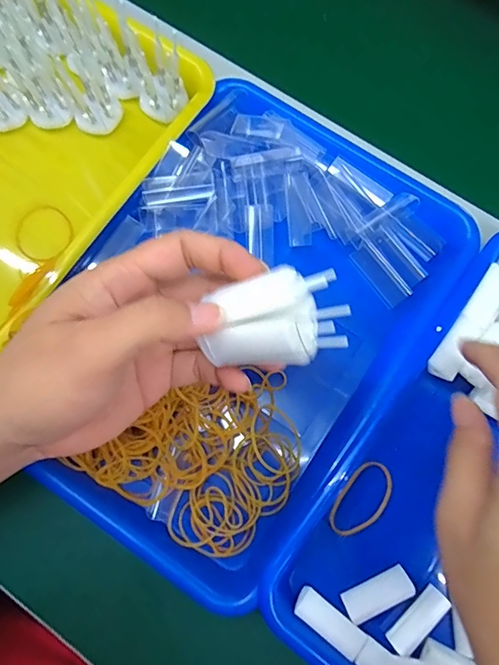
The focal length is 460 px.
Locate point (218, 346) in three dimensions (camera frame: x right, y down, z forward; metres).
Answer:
(-0.016, 0.007, 0.233)

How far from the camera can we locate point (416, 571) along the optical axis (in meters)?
0.312

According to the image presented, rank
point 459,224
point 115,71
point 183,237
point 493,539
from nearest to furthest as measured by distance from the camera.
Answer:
point 493,539 → point 183,237 → point 459,224 → point 115,71

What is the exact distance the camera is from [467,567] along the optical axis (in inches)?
7.97

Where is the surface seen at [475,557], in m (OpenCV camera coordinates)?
(0.099, 0.098, 0.200)

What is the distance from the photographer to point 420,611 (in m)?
0.298

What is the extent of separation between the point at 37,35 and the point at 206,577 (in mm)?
437

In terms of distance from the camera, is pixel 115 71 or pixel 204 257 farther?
pixel 115 71

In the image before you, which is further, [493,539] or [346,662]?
[346,662]

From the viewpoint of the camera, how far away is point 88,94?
368 millimetres

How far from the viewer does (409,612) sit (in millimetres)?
301

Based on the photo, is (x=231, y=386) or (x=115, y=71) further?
(x=115, y=71)

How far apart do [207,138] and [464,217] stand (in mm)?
202

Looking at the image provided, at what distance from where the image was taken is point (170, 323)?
21.3cm

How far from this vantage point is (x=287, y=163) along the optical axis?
0.356 metres

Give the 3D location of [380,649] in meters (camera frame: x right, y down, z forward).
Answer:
(0.081, 0.197, 0.285)

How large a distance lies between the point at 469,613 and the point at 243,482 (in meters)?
0.158

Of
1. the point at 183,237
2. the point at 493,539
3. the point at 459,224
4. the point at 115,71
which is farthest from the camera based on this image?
the point at 115,71

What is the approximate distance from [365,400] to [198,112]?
0.832 ft

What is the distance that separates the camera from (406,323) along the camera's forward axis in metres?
0.338

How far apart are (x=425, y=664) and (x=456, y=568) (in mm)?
124

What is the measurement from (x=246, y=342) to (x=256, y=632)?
0.759ft

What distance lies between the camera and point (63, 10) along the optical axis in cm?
38.0
